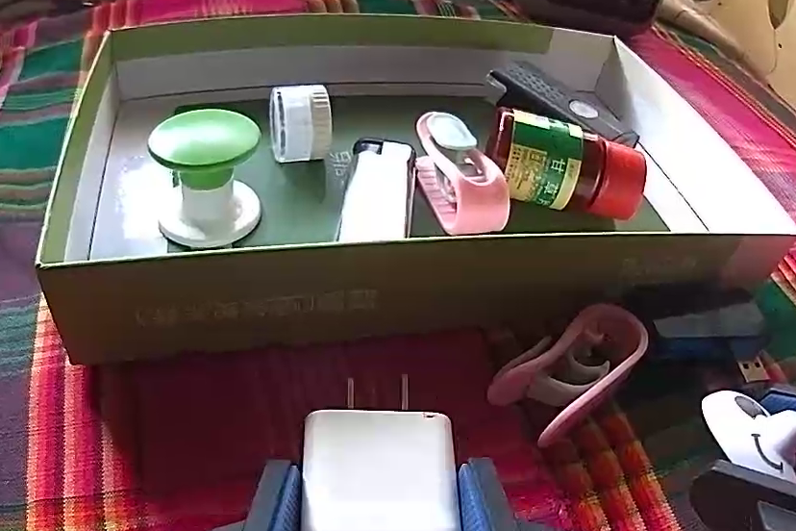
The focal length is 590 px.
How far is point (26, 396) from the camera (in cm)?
13.8
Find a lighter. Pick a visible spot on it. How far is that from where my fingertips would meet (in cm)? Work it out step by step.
Where the fingertips would meet: at (372, 478), depth ≈ 13.1 cm
Lighter: at (376, 190), depth ≈ 18.6 cm
Forward = object depth - fingertip depth = 18.6 - 13.1 = 5.5 cm
Right of the fingertips ≈ 0.1 cm
Down from the fingertips ≈ -7.7 cm
Total distance = sqrt(forward^2 + right^2 + down^2) = sqrt(5.5^2 + 0.1^2 + (-7.7)^2) = 9.5 cm
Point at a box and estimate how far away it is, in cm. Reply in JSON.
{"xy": [376, 296], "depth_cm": 14.8}
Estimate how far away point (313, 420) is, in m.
0.125
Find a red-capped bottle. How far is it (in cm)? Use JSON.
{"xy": [568, 162], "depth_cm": 18.7}
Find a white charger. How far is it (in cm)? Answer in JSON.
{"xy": [381, 508], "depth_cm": 11.0}
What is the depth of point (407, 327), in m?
0.161
